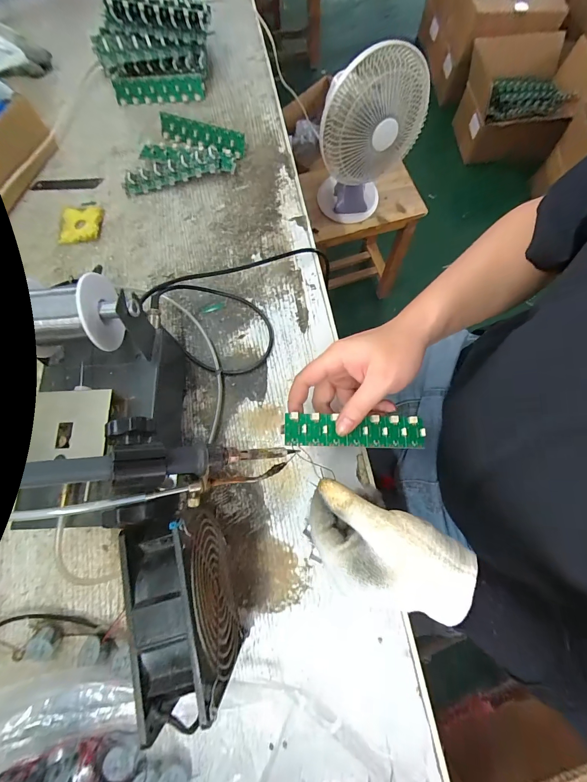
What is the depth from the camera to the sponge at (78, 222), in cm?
45.0
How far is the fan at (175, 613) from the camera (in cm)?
25.9
